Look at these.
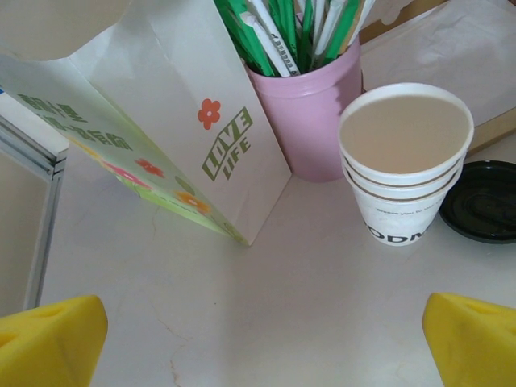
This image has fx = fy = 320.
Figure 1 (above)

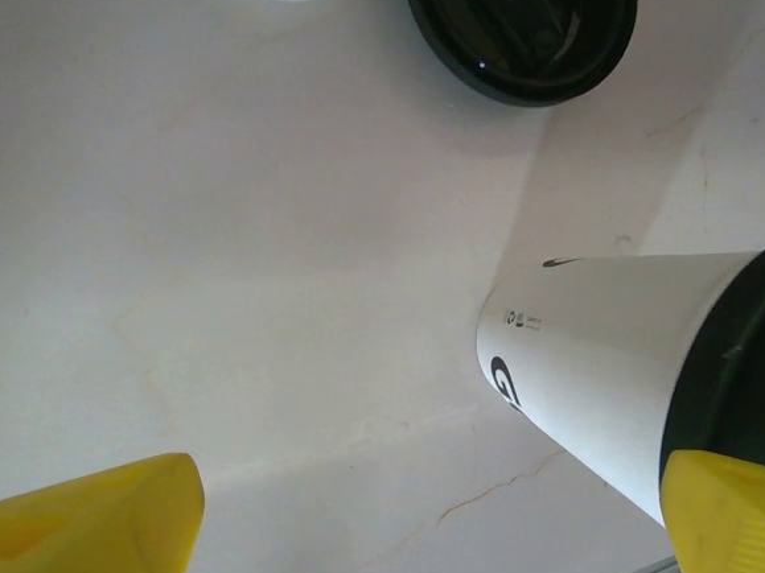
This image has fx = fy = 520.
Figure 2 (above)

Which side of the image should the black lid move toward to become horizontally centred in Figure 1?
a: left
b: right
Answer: a
